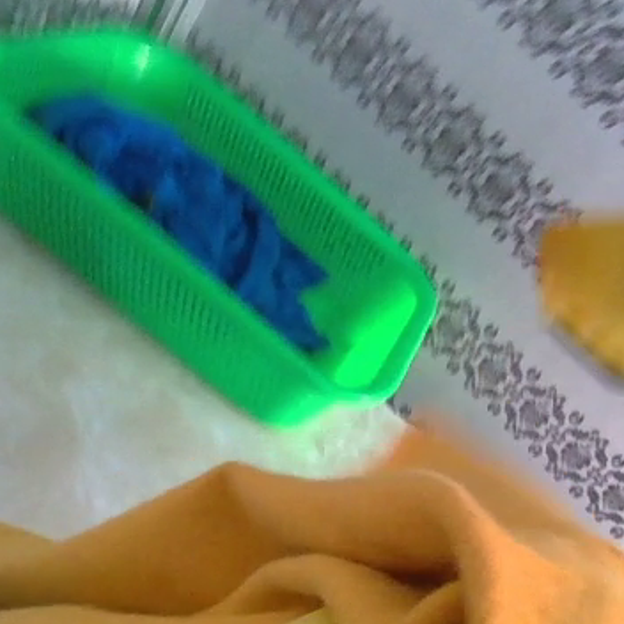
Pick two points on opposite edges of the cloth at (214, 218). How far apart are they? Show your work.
Real size ≈ 25.0 cm
Endpoints: (73, 98), (301, 293)
Size in pixels = √((301 − 73)² + (293 − 98)²) = 300 px
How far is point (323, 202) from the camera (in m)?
0.669
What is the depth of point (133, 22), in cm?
67.2
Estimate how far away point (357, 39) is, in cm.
63.0
